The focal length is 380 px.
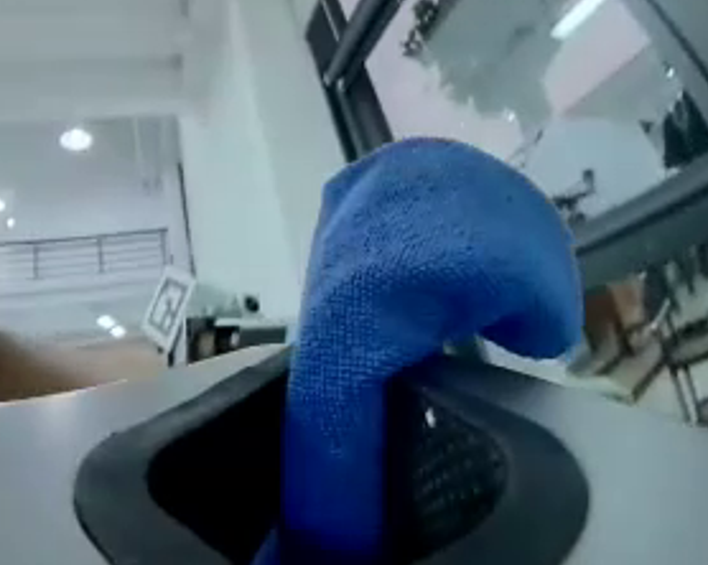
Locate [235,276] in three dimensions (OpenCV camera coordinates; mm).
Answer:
(-524, -15, 1699)

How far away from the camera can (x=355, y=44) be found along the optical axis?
0.998 metres

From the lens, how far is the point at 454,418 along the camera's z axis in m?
0.083

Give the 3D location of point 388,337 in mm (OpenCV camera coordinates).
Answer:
(8, 12, 89)

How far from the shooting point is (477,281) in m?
0.088

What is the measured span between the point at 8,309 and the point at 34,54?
520.8cm

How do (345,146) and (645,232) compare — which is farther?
(345,146)

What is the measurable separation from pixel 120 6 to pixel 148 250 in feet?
17.739

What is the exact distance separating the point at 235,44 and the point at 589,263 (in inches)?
51.80

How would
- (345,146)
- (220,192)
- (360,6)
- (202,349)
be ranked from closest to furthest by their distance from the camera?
(202,349) < (360,6) < (345,146) < (220,192)

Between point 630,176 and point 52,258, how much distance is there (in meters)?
7.452

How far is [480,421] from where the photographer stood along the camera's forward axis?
0.078m

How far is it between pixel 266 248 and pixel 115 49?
185.0 centimetres

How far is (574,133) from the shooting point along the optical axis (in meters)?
0.615

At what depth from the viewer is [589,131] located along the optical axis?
588 millimetres

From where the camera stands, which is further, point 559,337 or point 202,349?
point 202,349

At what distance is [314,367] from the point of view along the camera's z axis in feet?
0.302

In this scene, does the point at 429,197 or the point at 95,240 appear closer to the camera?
the point at 429,197

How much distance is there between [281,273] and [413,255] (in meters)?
1.034

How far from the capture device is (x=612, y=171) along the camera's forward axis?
57.7 cm

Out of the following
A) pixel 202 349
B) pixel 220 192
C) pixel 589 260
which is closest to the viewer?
pixel 202 349

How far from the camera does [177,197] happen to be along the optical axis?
19.347ft

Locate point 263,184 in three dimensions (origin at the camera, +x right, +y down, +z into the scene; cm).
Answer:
(-27.5, -28.9, 112.1)
